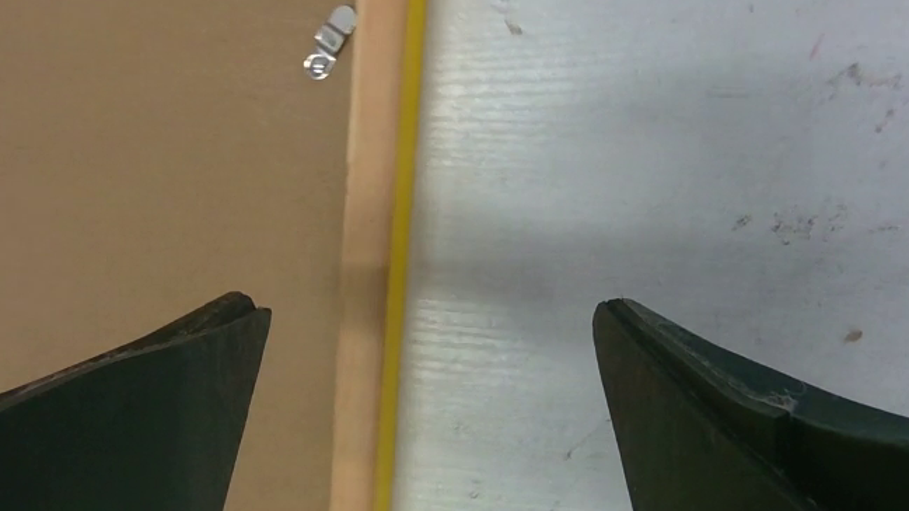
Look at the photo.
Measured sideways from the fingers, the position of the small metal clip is 3.0 cm left.
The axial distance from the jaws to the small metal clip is 8.8 cm.
